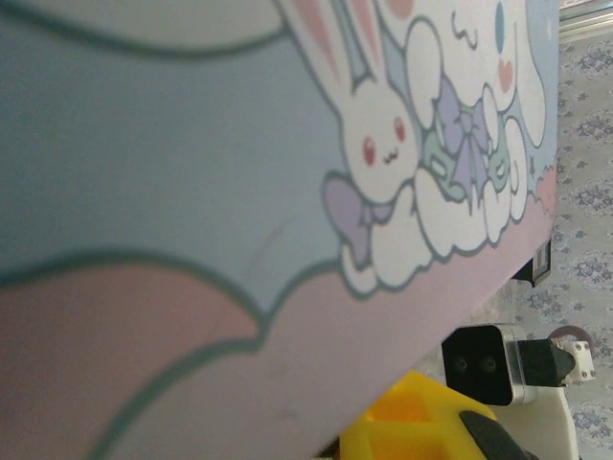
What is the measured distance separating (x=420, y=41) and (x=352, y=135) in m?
0.025

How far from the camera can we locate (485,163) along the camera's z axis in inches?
3.34

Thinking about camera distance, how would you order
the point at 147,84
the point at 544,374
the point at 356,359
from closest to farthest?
the point at 147,84 → the point at 356,359 → the point at 544,374

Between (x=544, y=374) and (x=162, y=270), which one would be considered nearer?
(x=162, y=270)

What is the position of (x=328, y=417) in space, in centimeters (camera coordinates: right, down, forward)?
(0.3, 2.8, 5.6)

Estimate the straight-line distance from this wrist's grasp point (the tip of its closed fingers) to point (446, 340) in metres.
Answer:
0.157

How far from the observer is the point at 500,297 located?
18.44 inches

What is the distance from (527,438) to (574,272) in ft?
1.705

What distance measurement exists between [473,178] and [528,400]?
0.166m

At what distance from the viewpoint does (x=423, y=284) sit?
0.070 m

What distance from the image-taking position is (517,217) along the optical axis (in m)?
0.101

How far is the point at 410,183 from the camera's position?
6.5cm

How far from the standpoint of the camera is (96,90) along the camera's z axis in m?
0.034

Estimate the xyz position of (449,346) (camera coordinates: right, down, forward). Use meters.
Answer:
(0.082, 0.069, 0.222)

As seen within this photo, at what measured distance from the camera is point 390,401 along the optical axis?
69 millimetres

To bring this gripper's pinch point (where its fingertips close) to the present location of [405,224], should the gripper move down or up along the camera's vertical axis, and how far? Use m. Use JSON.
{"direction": "up", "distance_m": 0.036}

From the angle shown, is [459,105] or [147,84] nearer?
[147,84]

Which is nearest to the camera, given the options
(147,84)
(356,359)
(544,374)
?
(147,84)

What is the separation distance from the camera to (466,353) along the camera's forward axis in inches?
8.37

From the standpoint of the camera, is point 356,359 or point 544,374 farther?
point 544,374

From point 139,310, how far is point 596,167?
2.450 feet

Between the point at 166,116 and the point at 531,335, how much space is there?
72.5cm

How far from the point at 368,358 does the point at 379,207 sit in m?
0.025

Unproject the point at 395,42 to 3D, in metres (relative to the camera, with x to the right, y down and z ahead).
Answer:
(0.014, -0.031, 0.061)

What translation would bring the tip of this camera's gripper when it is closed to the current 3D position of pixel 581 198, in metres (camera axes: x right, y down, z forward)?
(0.440, -0.087, 0.513)

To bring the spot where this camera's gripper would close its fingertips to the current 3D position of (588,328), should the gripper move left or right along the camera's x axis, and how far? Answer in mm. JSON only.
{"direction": "right", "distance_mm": 432}

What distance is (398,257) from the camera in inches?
2.53
